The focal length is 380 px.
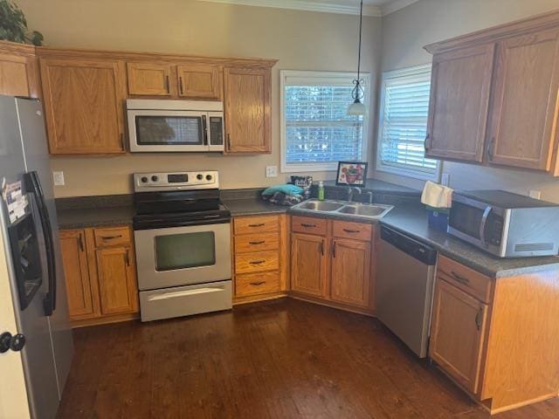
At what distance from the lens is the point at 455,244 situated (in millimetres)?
2387

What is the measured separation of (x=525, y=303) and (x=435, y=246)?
22.1 inches

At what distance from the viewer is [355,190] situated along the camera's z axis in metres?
3.77

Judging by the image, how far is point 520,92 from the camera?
7.13 ft

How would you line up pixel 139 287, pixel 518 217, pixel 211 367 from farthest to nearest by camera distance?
pixel 139 287, pixel 211 367, pixel 518 217

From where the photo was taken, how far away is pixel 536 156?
210 centimetres

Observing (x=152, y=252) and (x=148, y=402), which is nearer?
(x=148, y=402)

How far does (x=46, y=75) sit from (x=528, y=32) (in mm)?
3253

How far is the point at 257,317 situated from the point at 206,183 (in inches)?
52.0

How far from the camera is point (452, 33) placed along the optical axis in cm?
310

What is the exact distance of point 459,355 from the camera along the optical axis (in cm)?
229

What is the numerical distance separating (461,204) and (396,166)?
1.58 meters

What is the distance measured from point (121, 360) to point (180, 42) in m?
2.70

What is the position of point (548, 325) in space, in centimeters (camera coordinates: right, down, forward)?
(155, 67, 218)

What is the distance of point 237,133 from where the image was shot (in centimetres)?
345

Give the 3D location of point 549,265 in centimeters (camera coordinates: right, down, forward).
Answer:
(147, 31, 207)

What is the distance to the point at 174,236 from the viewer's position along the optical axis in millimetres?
3111

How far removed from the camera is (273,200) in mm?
3670

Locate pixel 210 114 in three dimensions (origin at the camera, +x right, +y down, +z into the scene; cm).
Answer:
(-60, -82, 328)

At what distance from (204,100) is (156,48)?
0.67 meters

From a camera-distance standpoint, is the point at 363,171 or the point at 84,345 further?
the point at 363,171

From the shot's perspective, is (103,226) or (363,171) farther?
(363,171)

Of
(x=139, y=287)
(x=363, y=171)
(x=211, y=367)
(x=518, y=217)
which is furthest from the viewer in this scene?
(x=363, y=171)
